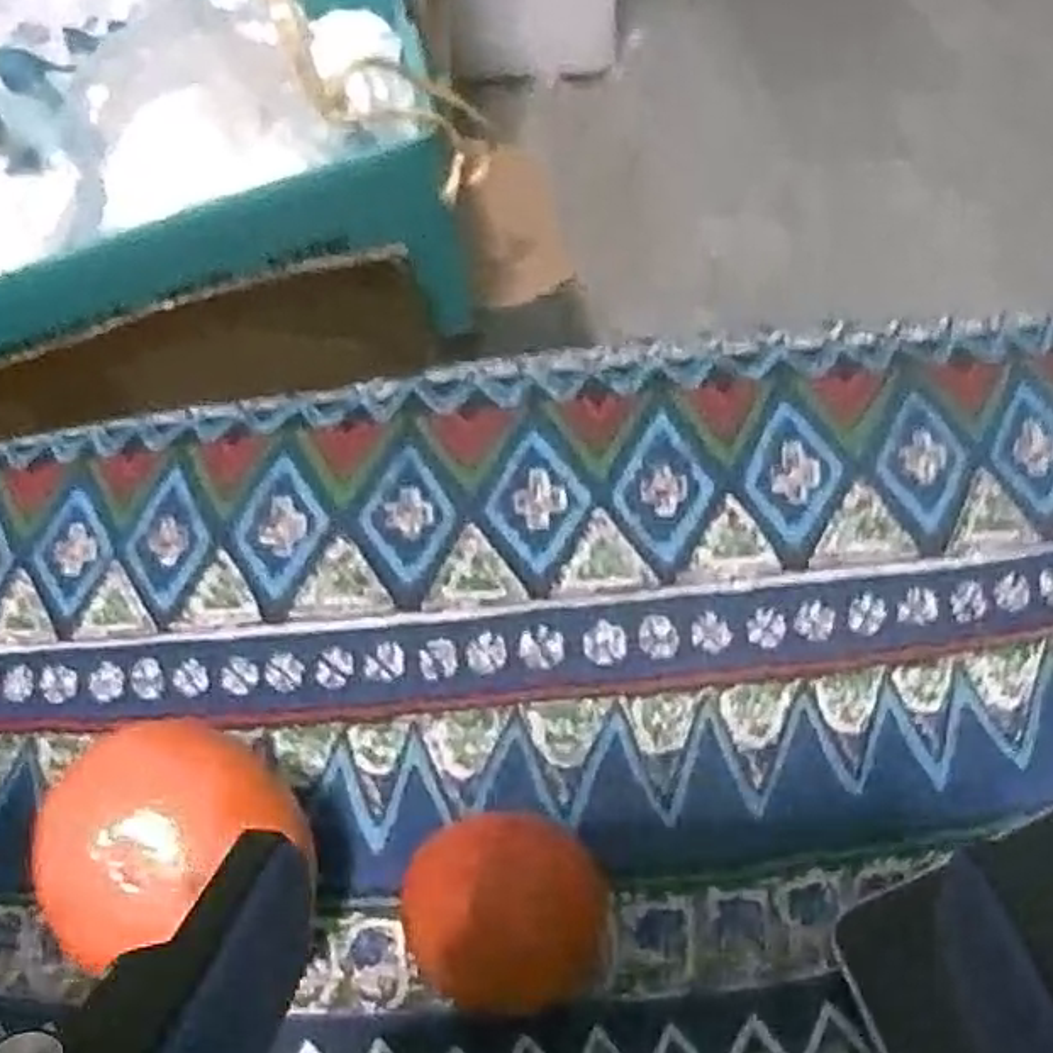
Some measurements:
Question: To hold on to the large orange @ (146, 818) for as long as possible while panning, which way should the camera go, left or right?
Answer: left

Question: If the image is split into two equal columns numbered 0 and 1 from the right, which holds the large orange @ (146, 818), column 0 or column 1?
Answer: column 1

